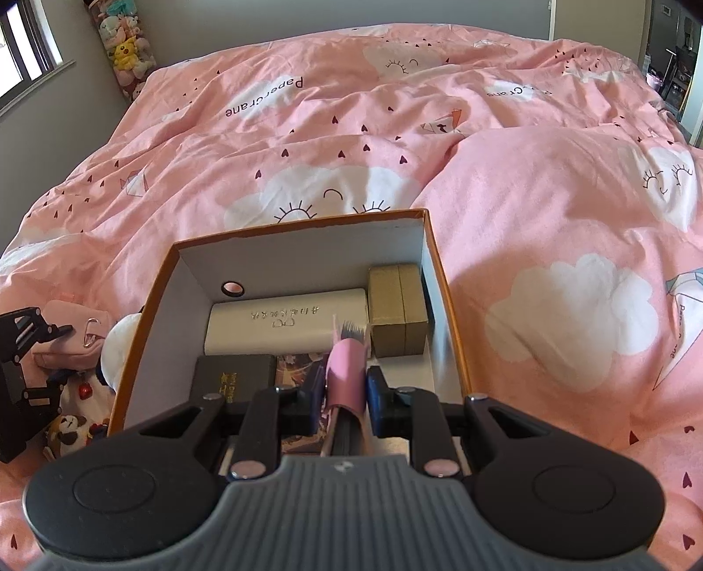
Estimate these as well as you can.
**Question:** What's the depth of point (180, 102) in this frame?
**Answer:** About 0.735 meters

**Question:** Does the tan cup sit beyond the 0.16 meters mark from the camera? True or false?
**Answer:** Not in frame

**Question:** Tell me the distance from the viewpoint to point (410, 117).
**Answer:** About 0.476 meters

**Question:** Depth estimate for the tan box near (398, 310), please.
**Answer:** About 0.255 meters

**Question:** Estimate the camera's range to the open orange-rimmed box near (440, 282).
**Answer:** About 0.207 meters

